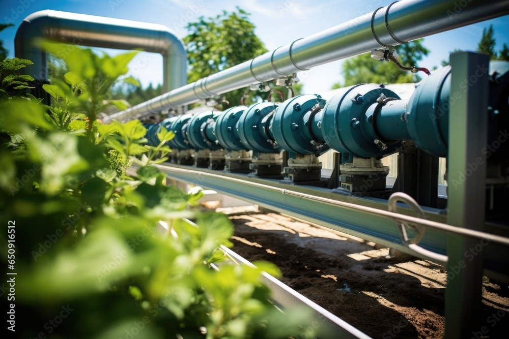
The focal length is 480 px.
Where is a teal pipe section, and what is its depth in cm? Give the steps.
Location: (298, 125)
Edges: (294, 96), (302, 153)
Size in pixels = √((302 − 294)² + (153 − 96)²) = 58 px
Real size ≈ 43.2 cm
Depth = focal length × real size ÷ size in pixels = 480 × 43.2 ÷ 58 = 357.5 cm
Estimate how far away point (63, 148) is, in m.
1.71
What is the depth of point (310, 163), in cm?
372.7
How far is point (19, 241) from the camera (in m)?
1.71
